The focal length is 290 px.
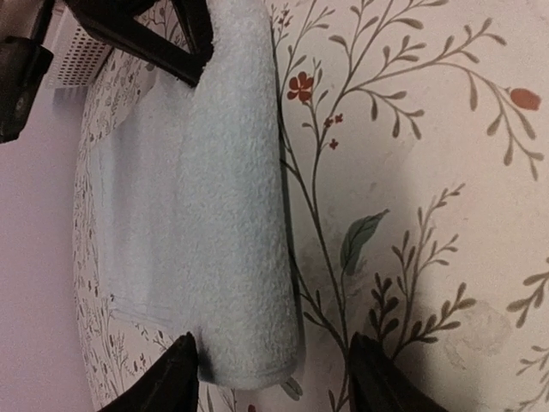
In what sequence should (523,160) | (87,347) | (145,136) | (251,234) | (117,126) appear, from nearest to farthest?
(523,160), (251,234), (145,136), (117,126), (87,347)

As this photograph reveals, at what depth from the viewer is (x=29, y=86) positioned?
0.102 m

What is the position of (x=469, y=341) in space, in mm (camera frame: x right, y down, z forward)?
(61, 43, 69)

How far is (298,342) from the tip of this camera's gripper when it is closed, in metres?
0.022

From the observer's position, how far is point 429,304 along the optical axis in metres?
0.080

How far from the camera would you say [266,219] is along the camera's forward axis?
10.7cm

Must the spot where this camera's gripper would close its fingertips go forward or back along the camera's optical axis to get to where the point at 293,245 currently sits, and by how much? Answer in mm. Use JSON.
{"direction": "forward", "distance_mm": 25}

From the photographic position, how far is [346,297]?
0.101 metres

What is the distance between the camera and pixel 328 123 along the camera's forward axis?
0.112 meters

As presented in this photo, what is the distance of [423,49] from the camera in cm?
8.6

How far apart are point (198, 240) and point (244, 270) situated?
22mm

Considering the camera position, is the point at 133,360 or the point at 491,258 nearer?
the point at 491,258

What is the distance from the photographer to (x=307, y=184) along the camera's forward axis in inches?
4.61

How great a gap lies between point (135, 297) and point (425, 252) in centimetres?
21.9

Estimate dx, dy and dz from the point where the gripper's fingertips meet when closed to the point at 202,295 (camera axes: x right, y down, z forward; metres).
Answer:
(-0.026, -0.017, 0.009)

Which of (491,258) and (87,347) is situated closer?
(491,258)

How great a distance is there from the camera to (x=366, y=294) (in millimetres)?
95

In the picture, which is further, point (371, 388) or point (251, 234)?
point (251, 234)

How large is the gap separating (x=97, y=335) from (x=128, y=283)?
180mm

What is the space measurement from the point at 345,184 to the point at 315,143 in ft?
0.074

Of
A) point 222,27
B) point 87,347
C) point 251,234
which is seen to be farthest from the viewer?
point 87,347

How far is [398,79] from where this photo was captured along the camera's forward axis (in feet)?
0.305

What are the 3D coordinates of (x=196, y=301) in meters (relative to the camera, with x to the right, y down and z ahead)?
(-0.029, 0.038, 0.104)

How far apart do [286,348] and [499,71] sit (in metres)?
0.120

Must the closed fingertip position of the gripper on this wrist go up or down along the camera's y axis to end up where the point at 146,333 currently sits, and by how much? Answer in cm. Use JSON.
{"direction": "down", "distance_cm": 5.7}

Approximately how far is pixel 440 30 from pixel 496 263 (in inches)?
3.21

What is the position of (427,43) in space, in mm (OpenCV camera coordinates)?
(56, -57, 85)
